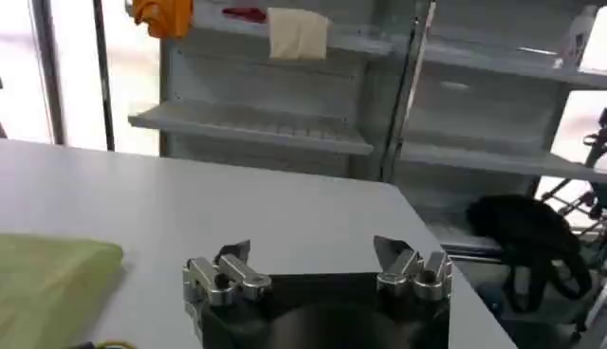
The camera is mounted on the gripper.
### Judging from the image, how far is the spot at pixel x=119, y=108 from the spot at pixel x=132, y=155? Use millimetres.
1327

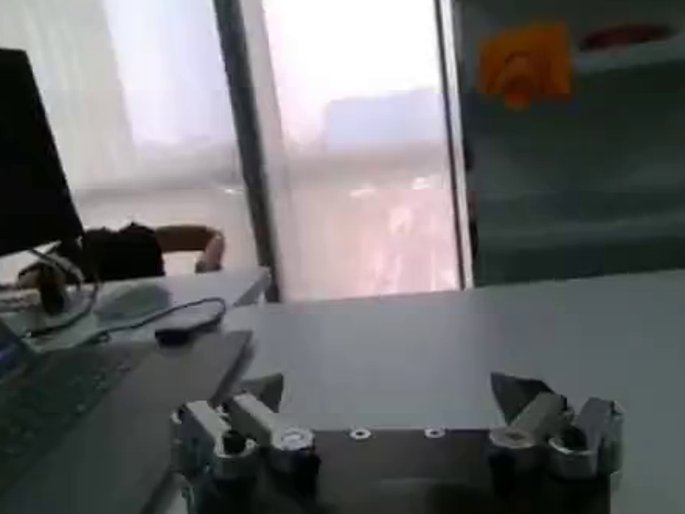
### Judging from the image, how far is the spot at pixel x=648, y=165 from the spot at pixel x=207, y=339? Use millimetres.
1348

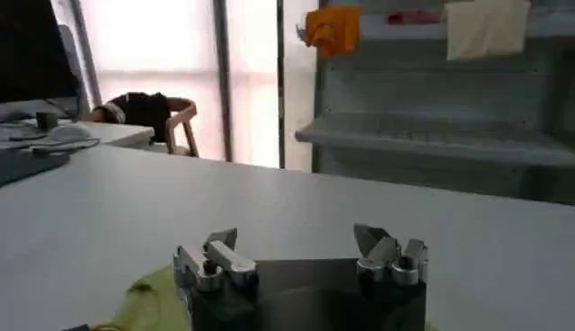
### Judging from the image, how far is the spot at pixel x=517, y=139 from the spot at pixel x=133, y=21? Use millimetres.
2290

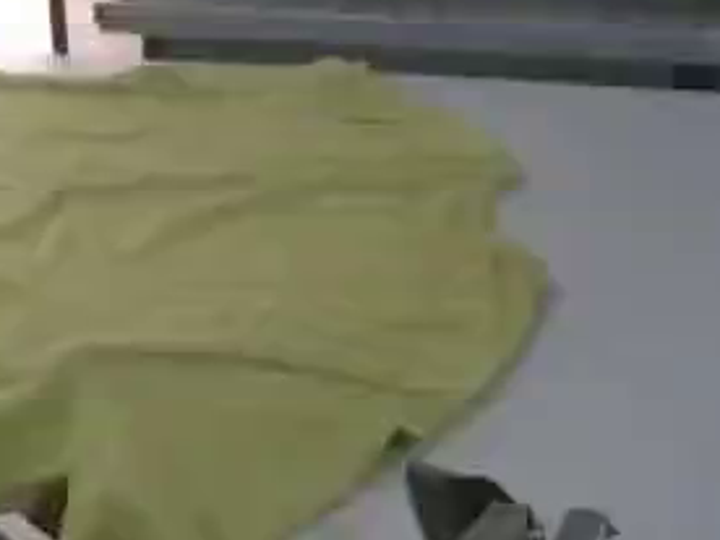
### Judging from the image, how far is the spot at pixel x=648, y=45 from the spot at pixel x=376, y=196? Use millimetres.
877

